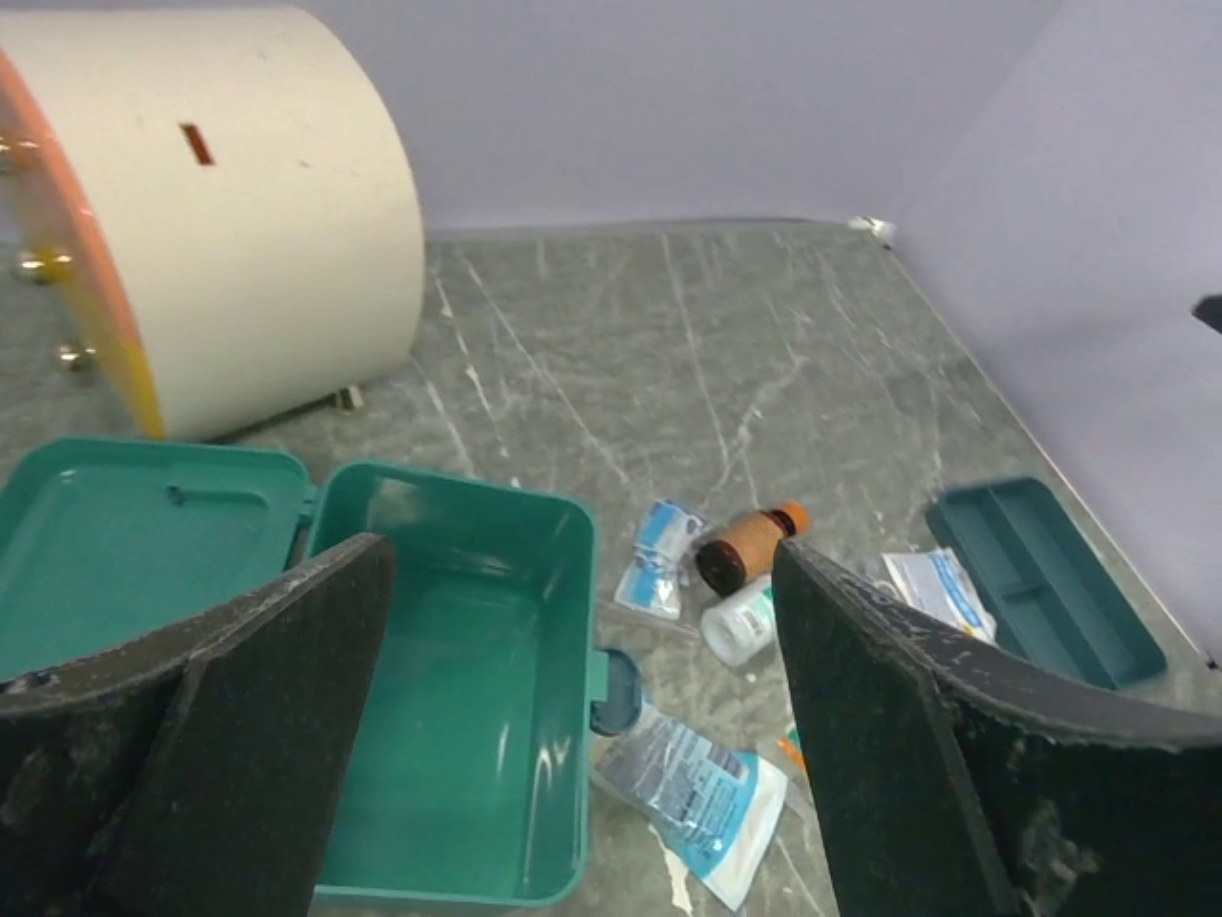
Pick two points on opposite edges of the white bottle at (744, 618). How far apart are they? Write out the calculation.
True span ≈ 4.3 cm
Edge pixels: (731, 597), (763, 649)
Span in pixels = √((763 - 731)² + (649 - 597)²) = 61 px
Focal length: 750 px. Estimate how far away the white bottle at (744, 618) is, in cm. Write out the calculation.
Distance = focal length × true span / span in pixels = 750 × 4.3 / 61 = 52.9 cm
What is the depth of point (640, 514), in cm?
61.3
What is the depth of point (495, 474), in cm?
59.2
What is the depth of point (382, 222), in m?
0.420
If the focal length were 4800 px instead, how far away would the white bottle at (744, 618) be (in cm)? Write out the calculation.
Distance = focal length × true span / span in pixels = 4800 × 4.3 / 61 = 338.4 cm
